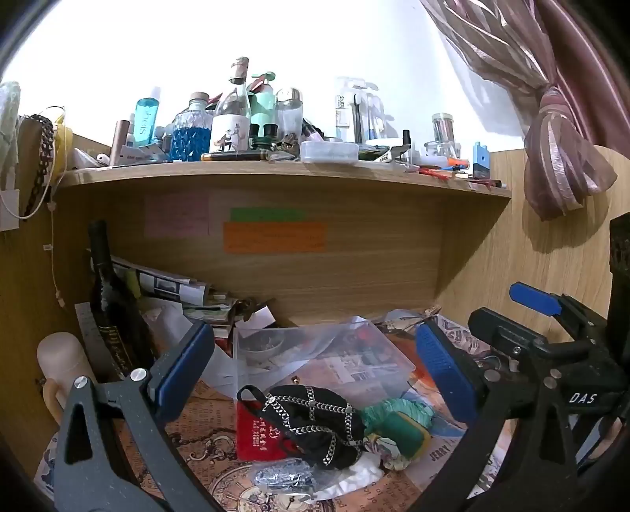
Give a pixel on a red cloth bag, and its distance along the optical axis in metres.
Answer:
[260,437], 0.206 metres

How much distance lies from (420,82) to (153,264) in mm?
793

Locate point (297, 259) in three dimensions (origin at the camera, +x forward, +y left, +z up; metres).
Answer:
(0.500, 0.037, -0.009)

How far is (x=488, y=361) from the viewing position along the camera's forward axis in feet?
1.247

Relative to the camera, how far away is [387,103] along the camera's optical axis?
1.600ft

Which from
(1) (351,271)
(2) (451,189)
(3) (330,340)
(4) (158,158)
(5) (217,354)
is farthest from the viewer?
(1) (351,271)

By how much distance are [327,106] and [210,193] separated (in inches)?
12.31

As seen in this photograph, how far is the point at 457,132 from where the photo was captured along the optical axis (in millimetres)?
493

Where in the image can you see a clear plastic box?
(319, 355)

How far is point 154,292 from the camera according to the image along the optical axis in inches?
12.56

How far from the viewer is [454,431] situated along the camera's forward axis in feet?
0.745

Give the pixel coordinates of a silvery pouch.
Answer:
(282, 479)

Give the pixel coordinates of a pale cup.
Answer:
(63,362)

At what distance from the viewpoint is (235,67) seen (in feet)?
0.814

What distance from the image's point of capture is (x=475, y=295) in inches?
17.78

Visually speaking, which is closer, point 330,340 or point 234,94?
point 234,94

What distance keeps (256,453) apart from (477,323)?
24.5 cm

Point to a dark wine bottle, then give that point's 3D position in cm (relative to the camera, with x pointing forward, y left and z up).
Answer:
(112,315), at (22.0, 25.6, -7.7)

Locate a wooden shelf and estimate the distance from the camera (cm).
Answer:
[276, 169], 24.9 cm

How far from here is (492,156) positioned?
0.372 m

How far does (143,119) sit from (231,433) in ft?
1.601

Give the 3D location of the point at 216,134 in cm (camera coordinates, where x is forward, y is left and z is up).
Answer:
(25.5, 12.2, 14.8)
